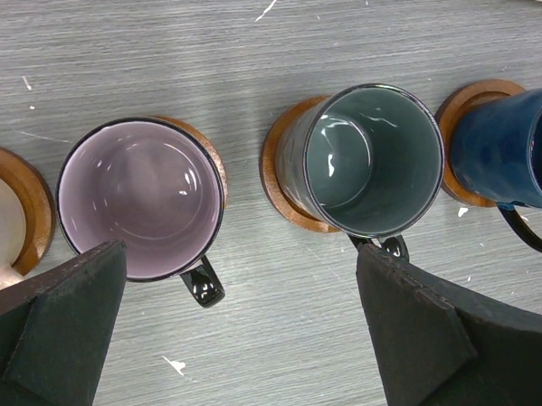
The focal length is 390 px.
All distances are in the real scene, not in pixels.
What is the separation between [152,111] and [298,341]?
0.731 ft

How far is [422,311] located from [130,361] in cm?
27.4

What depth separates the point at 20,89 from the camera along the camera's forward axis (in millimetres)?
268

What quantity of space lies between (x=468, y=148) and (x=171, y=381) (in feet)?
0.988

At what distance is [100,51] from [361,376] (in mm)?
343

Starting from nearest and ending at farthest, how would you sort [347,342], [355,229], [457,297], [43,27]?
[457,297], [355,229], [43,27], [347,342]

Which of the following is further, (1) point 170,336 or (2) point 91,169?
(1) point 170,336

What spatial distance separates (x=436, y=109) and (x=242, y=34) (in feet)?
0.577

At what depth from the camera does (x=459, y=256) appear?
0.361m

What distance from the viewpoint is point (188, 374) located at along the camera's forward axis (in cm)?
31.6

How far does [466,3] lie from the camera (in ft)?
1.107

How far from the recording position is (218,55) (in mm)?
297

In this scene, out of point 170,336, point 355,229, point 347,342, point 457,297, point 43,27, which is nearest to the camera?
point 457,297

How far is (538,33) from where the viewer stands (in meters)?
0.356

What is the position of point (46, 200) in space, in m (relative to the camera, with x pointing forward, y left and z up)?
(0.269, 0.161, 0.002)

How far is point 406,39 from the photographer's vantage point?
0.329m

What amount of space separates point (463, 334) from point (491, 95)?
327 millimetres

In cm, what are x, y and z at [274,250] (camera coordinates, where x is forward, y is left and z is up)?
(32.2, -0.3, -3.9)

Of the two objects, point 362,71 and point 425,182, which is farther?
point 362,71

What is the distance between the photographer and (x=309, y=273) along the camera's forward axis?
33.1cm

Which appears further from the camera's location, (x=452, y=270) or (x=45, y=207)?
(x=452, y=270)

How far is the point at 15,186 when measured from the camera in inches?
10.37

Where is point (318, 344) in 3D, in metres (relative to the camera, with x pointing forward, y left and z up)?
(0.339, -0.040, -0.122)
